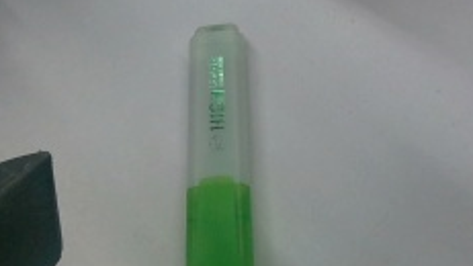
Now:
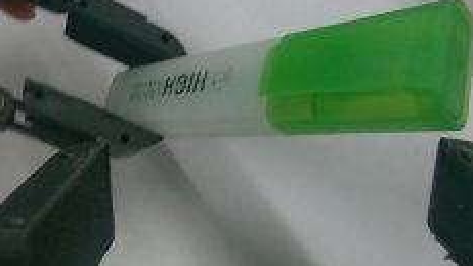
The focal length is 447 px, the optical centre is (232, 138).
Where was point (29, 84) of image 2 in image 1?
moved
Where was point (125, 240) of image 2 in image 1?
hidden
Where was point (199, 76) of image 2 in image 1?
moved
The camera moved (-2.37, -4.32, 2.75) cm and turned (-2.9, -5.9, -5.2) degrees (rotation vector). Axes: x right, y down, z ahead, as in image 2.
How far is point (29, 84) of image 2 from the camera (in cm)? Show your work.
Same point in image 1: it moved, so can't triangulate
Depth by eye ≈ 12.6 cm
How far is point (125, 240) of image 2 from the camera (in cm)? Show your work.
Same point in image 1: hidden, so can't triangulate
Depth by eye ≈ 17.5 cm
